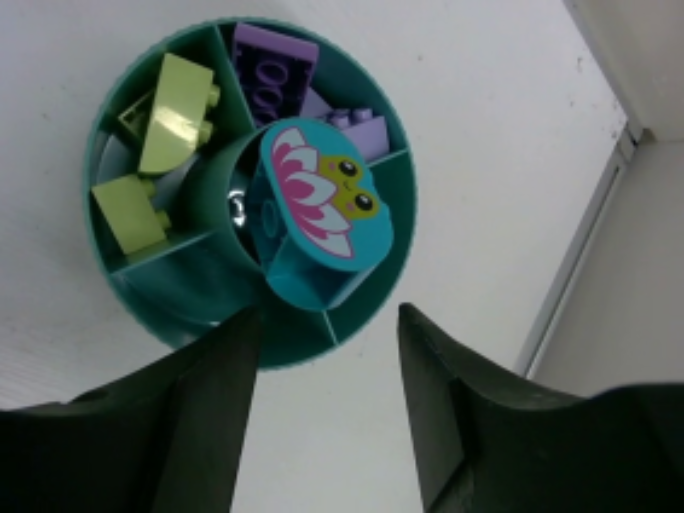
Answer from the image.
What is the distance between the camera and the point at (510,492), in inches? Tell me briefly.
Depth: 2.3 inches.
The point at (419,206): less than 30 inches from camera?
Yes
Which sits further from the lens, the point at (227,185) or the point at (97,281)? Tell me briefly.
The point at (97,281) is further away.
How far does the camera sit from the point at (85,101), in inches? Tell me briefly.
It's roughly 8.7 inches from the lens.
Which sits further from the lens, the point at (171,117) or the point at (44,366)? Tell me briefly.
The point at (44,366), I'd say.
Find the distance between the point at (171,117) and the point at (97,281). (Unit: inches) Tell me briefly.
approx 4.6 inches
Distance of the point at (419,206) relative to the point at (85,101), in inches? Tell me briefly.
My estimate is 9.3 inches.
